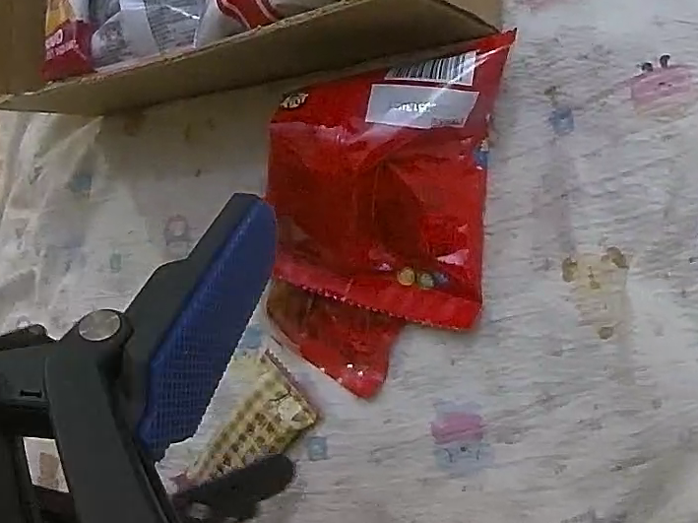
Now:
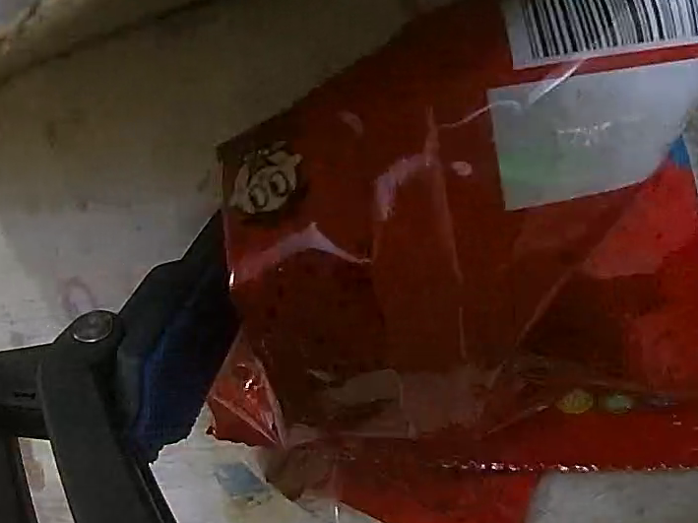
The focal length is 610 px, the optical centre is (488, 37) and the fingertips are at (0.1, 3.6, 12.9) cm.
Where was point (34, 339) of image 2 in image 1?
[130, 256]
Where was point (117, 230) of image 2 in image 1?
[221, 186]
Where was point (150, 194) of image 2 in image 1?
[250, 165]
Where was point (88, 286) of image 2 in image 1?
[187, 219]
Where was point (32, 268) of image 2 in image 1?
[147, 212]
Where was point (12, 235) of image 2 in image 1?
[138, 193]
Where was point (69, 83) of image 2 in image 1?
[207, 105]
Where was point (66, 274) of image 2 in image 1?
[173, 213]
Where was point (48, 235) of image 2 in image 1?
[167, 192]
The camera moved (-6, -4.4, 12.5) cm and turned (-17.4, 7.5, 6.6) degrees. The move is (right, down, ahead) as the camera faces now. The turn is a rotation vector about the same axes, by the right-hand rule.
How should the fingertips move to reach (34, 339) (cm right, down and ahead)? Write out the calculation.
Match in image 1: (130, 256)
Lens distortion: too large to triangulate
Depth by eye ≈ 15.0 cm
Right of the camera ≈ -16.0 cm
Down from the camera ≈ 10.6 cm
Offset = (right, down, depth) - fingertips = (-16.0, 10.6, 15.0) - (0.1, 3.6, 12.9) = (-16.1, 7.0, 2.1) cm
Would the fingertips close on that exact spot? no
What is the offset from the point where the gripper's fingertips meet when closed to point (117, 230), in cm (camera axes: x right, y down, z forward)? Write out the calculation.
Match in image 1: (221, 186)
Lens distortion: noticeable, but triangulation still works here
With the camera's turn undone = (221, 186) rotated by (17.4, -7.5, -6.6) degrees = (140, 37)
Shift in y = 37 - 230 = -193 px
Pixels from centre = 37 - 37 = 0 px
Depth = (focal length × move down - pixels from centre × move ahead) / shift = (610 × (-4.4) - 0 × 12.5) / (-193) = (-2684 - 0) / (-193) = -2684 / (-193) = 13.9 cm
Right of the camera ≈ -10.2 cm
Down from the camera ≈ 5.3 cm
Offset = (right, down, depth) - fingertips = (-10.2, 5.3, 13.9) - (0.1, 3.6, 12.9) = (-10.3, 1.7, 1.0) cm
Would the fingertips close on that exact spot? no
